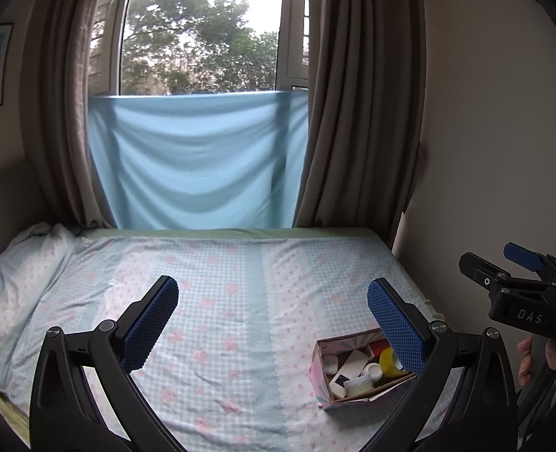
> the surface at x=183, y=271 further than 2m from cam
No.
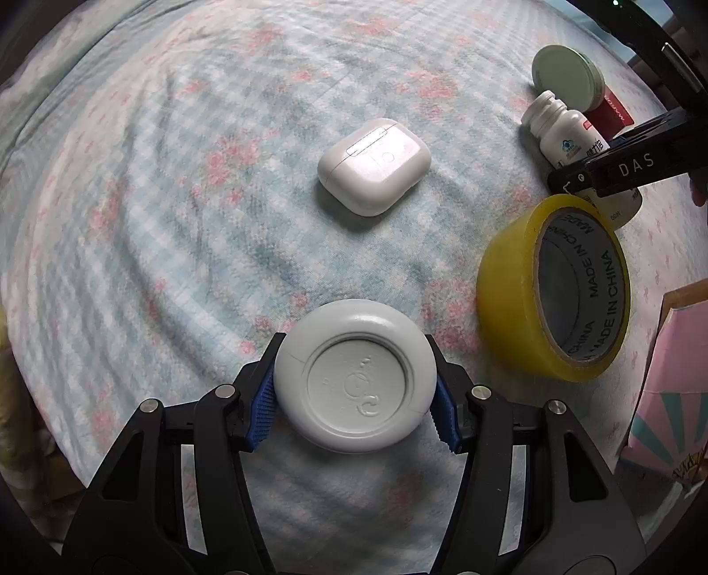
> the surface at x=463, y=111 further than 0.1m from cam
Yes.
